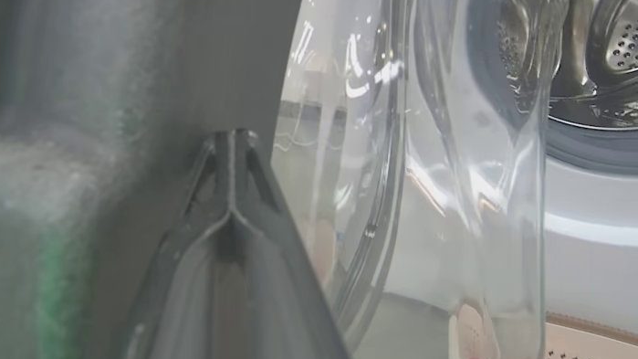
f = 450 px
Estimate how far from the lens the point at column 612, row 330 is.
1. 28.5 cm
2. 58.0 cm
2. 58.0 cm
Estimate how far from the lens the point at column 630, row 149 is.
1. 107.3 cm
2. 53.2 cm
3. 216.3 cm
2. 53.2 cm
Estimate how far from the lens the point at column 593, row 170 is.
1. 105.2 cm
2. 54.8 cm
2. 54.8 cm
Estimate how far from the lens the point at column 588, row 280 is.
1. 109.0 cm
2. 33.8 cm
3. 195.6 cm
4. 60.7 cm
4. 60.7 cm
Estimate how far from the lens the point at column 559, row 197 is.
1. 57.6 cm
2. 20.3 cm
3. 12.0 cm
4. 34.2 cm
1. 57.6 cm
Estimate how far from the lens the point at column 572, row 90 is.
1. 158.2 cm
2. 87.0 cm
2. 87.0 cm
